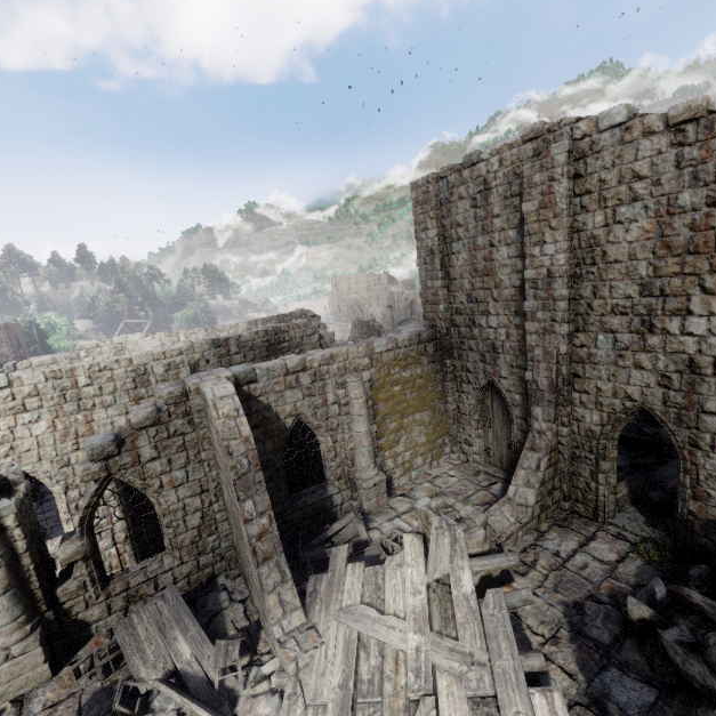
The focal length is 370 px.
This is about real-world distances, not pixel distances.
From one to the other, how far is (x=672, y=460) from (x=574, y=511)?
179 inches

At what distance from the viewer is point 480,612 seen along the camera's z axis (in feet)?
23.2

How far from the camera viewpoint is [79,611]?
30.6 ft

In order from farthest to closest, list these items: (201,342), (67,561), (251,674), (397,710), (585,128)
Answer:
(201,342), (585,128), (67,561), (251,674), (397,710)

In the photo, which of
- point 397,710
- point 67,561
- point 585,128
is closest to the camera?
point 397,710

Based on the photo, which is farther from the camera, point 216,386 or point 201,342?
point 201,342

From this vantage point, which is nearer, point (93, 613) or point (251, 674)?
point (251, 674)

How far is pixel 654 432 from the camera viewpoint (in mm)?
15707

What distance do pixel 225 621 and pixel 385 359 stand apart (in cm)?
931

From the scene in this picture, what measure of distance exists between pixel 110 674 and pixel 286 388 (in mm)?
8014

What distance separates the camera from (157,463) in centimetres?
999

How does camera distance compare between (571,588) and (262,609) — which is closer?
(262,609)

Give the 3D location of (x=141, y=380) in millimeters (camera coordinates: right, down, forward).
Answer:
(-7748, 827, 13009)

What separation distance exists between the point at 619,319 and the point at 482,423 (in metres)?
6.81

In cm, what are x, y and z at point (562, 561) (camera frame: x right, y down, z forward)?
(569, 567, 1016)

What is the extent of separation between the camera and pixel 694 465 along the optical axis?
30.4ft

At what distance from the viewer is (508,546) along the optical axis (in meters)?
10.8

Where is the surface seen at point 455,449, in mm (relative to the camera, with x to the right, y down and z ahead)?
(4316, 4090, 16284)

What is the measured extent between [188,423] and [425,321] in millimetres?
10194

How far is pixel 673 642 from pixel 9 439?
57.6ft

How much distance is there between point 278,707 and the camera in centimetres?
690

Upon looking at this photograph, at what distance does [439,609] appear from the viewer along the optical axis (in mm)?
7389

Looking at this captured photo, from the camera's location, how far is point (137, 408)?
10017 millimetres
